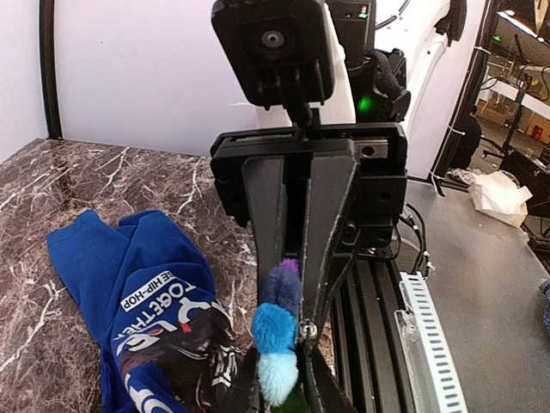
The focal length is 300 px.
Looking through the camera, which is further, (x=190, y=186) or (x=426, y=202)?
(x=426, y=202)

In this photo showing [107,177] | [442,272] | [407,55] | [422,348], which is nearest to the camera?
[407,55]

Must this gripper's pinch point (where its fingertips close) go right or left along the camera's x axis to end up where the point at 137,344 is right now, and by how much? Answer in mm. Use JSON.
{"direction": "left", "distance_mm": 100}

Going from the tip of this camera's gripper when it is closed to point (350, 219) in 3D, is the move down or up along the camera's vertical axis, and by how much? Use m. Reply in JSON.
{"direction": "up", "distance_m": 0.047}

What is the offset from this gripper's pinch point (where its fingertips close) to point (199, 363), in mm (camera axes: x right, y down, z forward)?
(-52, 56, 89)

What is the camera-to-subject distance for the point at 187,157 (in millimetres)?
592

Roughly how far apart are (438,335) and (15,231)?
0.627 meters

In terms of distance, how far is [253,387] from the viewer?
0.230 feet

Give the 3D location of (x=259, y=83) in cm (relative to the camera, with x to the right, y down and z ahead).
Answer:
(-0.4, -4.5, 10.3)

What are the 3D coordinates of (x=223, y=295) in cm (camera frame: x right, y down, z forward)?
(-5.5, 10.7, 33.5)

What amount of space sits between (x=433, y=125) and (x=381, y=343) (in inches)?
20.66

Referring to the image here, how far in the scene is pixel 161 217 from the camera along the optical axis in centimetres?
36.5

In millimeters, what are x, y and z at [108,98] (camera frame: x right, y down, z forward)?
(-384, -253, 599)

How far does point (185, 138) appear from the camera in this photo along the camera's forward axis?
2.127 feet

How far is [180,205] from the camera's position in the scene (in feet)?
1.509

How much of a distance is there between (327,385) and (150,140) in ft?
2.256

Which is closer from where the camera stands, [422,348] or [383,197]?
[383,197]

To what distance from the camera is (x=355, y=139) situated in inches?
5.52

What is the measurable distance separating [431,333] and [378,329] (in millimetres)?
77

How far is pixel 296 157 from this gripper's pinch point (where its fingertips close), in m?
0.085

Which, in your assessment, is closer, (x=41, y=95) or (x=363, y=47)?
(x=363, y=47)

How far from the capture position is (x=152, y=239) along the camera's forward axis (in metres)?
0.316

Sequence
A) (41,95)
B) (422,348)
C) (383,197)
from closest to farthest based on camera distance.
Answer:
(383,197) < (422,348) < (41,95)

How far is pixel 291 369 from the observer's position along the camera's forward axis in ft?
0.243

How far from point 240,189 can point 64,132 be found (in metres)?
0.762

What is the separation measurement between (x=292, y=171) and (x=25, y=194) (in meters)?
0.530

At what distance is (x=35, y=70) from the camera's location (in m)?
0.512
